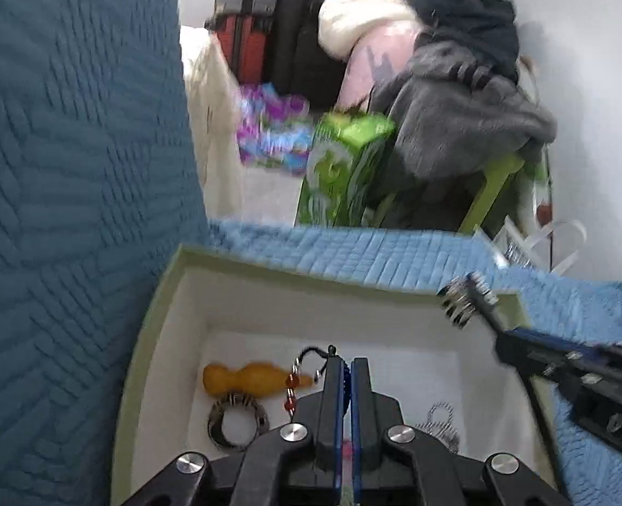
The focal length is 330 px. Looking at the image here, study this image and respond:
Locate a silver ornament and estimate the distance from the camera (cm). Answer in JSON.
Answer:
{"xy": [460, 299], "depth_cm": 16.7}

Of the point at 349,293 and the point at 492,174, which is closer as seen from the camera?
the point at 349,293

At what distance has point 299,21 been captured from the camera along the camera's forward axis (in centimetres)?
105.7

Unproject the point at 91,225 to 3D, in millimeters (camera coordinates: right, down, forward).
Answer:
(-107, -15, 136)

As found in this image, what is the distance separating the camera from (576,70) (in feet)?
1.887

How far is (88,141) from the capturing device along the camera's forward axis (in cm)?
12.5

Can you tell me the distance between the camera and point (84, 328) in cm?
12.6

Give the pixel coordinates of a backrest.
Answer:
[51, 197]

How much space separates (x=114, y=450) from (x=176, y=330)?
3.73 inches

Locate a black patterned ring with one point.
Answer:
(235,422)

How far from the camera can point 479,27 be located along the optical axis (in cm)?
64.7

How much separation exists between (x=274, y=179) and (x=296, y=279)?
0.920m

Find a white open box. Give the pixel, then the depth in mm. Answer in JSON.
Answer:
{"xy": [171, 336], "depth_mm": 192}

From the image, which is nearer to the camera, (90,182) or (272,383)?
(90,182)

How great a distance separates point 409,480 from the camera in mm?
60

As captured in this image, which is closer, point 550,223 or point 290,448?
point 290,448

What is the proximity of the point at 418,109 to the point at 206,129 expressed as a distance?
0.442m

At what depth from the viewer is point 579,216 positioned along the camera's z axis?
0.630 m

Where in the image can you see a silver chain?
(439,424)

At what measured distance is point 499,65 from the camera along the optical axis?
0.606 m

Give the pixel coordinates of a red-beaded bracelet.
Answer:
(294, 376)

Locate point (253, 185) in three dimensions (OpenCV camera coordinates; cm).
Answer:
(-18.6, -21.9, 105.4)

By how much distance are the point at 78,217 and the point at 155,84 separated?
0.110m
